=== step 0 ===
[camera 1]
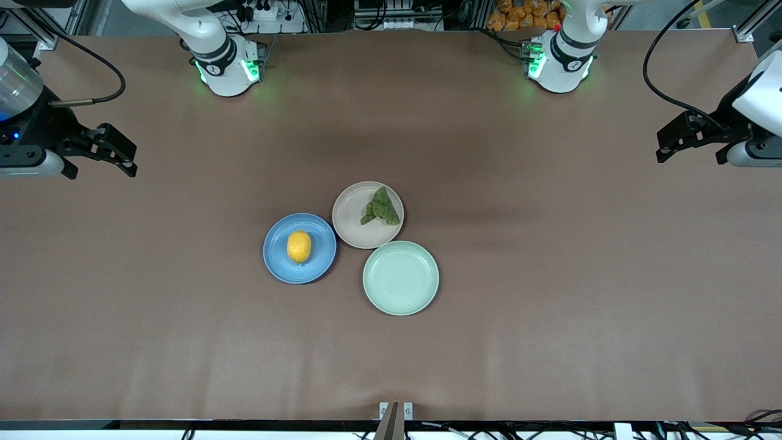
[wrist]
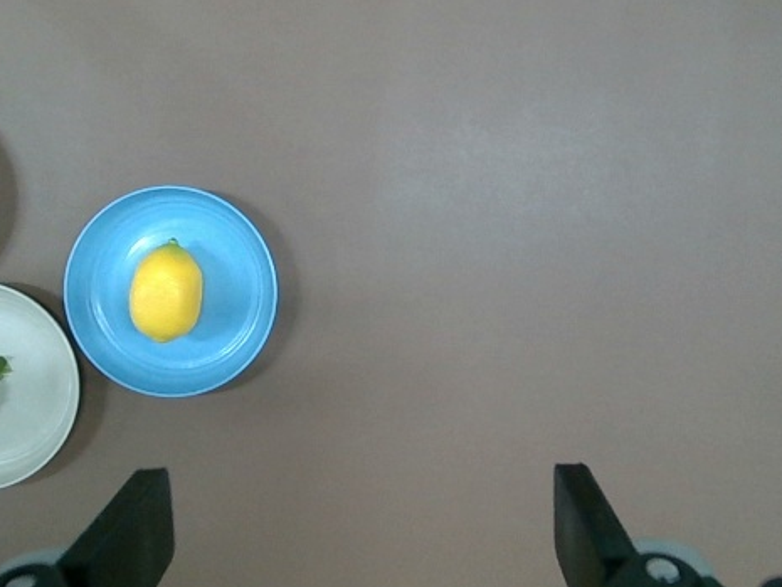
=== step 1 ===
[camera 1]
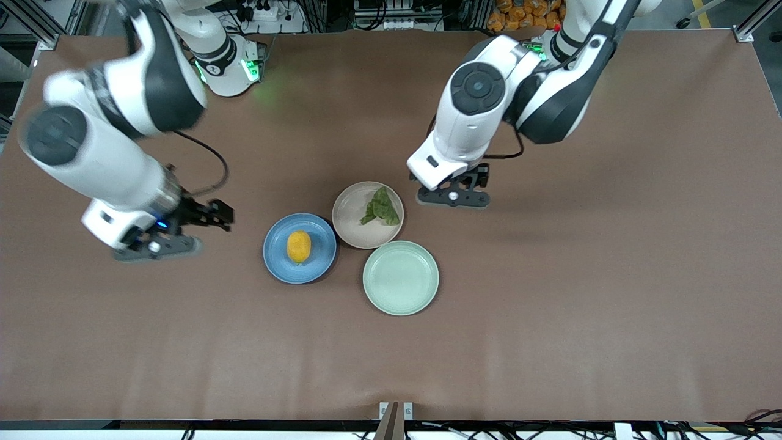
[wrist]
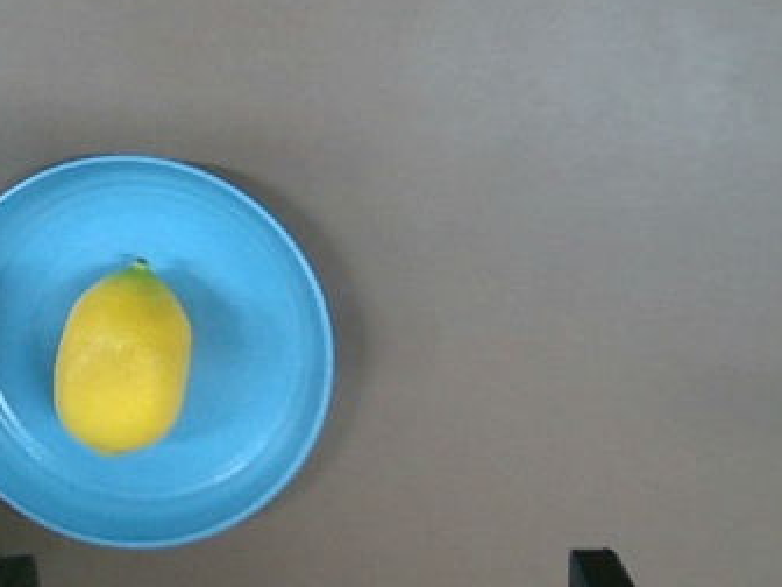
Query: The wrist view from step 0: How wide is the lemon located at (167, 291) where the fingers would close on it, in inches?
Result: 2.4 inches.
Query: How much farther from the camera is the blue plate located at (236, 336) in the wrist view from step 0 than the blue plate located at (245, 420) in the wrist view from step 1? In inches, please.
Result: 6.2 inches.
